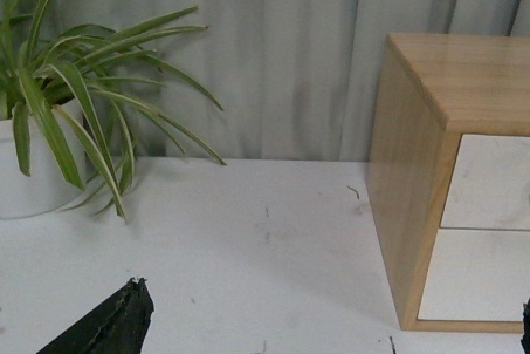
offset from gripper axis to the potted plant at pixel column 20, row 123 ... Left: 249 mm / down: 90 mm
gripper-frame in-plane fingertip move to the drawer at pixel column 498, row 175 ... Right: 144 mm / down: 91 mm
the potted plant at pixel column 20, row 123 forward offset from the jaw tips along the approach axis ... 313 mm
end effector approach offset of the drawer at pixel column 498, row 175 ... 218 mm
